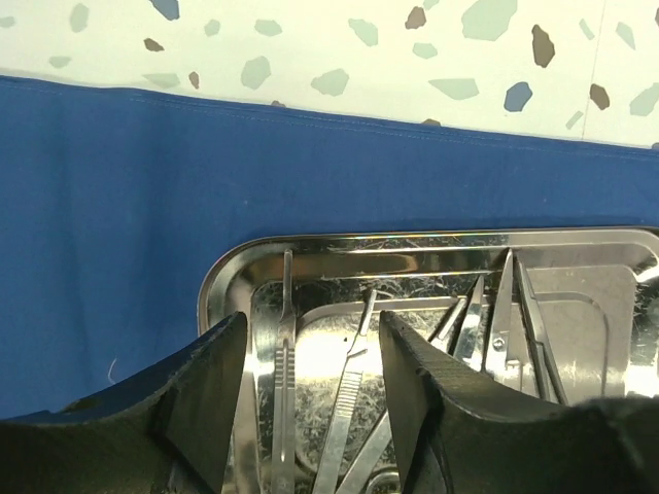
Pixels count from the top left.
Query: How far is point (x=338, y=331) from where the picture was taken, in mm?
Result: 193 millimeters
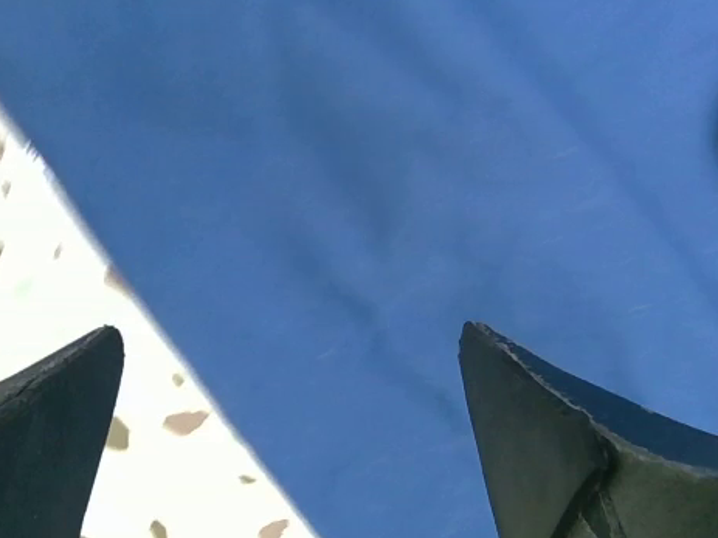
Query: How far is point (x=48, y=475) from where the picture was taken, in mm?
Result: 107 millimeters
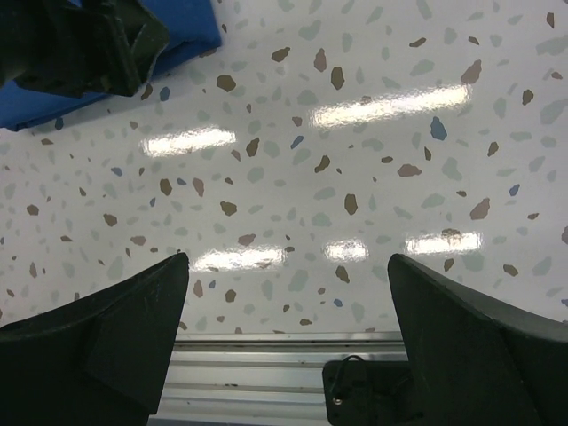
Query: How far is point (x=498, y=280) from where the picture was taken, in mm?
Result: 316 millimeters
